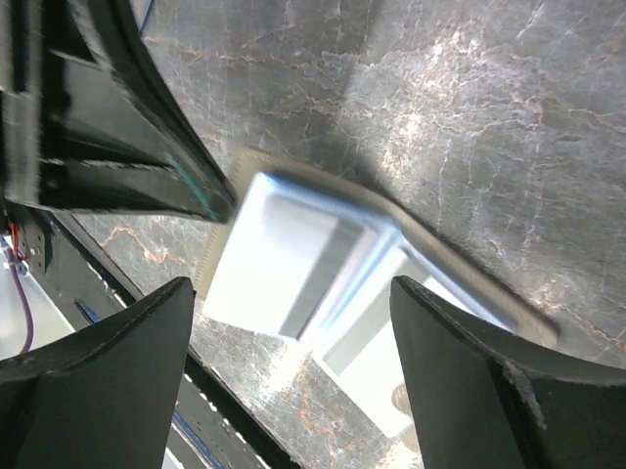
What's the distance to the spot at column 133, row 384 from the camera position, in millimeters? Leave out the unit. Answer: 91
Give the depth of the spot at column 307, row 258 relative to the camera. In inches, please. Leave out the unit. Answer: 8.1
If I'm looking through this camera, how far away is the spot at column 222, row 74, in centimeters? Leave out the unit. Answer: 23.4
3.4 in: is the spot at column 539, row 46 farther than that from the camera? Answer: Yes.
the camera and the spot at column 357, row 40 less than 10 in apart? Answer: Yes.
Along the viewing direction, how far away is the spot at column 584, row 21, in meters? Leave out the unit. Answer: 0.137
